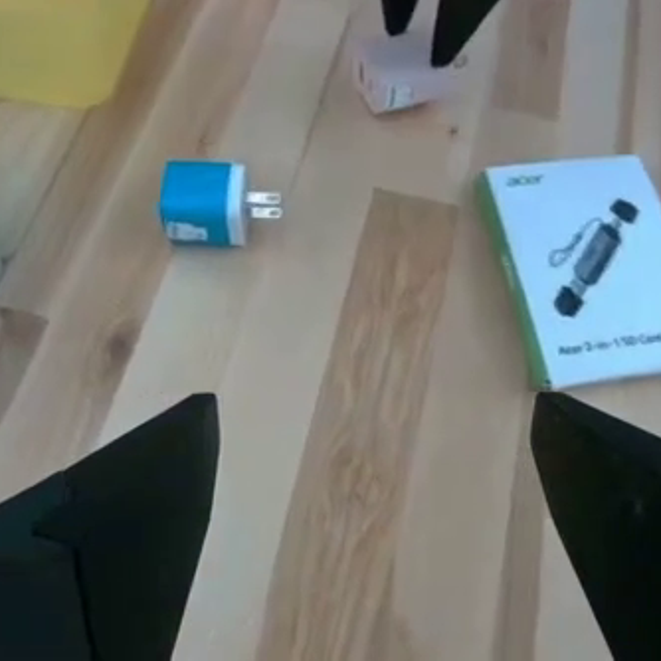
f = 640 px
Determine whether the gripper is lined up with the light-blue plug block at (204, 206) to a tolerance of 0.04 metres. no
